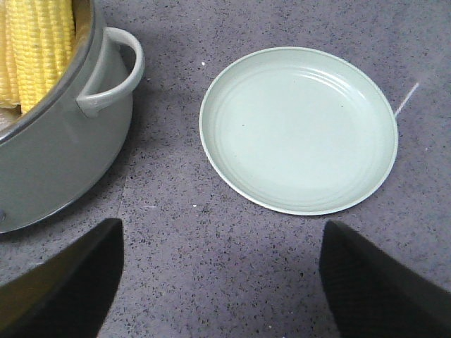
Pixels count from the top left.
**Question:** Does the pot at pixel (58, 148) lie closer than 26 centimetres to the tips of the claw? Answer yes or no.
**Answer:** Yes.

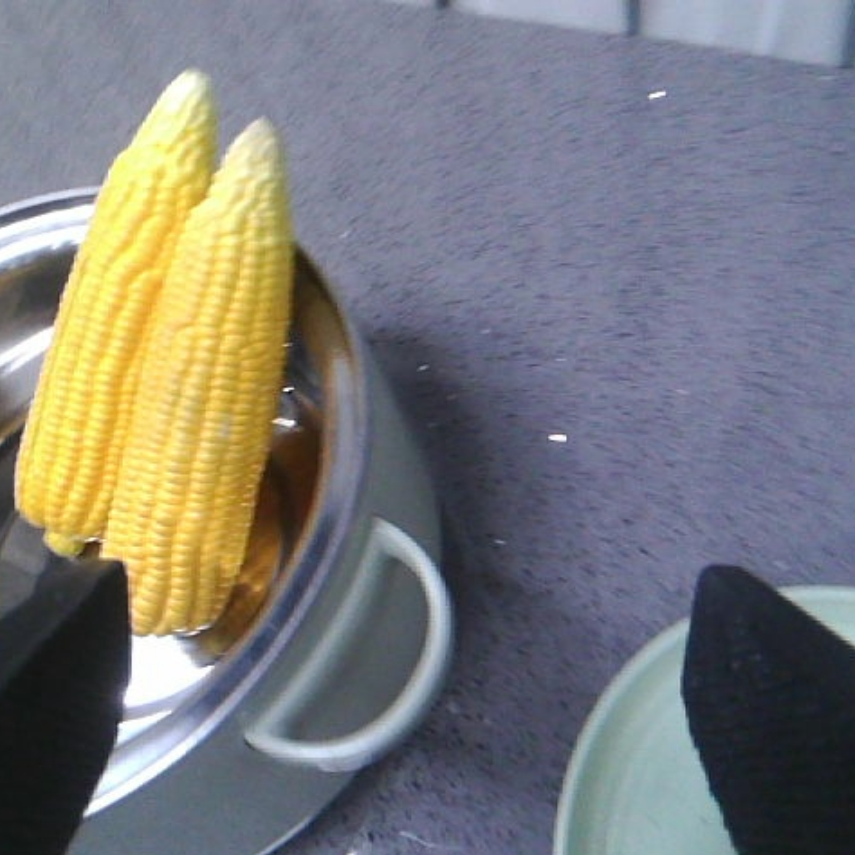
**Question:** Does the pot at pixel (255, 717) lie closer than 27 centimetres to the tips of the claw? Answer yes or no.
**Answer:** Yes.

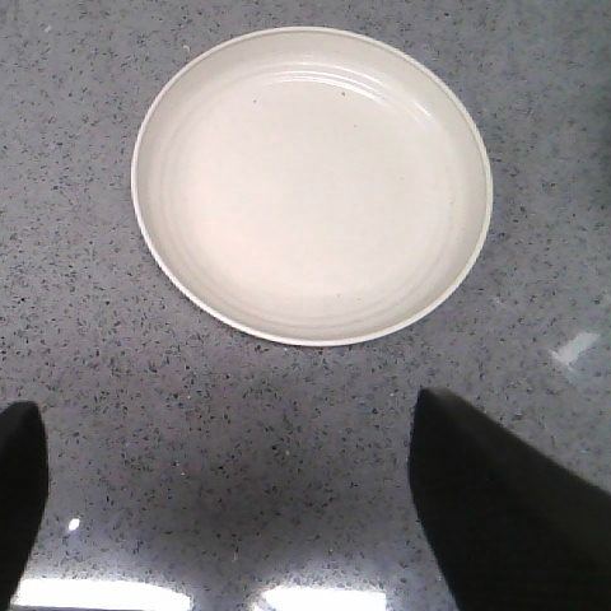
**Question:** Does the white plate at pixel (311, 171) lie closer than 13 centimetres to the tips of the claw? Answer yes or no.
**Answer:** No.

